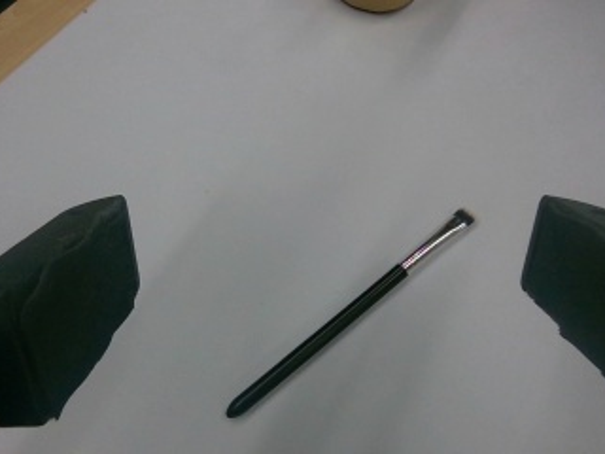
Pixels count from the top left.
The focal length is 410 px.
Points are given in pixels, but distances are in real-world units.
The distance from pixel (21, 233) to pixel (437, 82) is 26.1 centimetres.
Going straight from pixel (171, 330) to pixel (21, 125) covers 18.1 centimetres.
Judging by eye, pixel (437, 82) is 25.4 centimetres from the camera.
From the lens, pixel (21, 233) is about 22.9 centimetres away.
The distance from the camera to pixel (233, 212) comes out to 22.5 centimetres.
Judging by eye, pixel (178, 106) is 26.2 centimetres from the camera.
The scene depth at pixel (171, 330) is 19.9 centimetres.
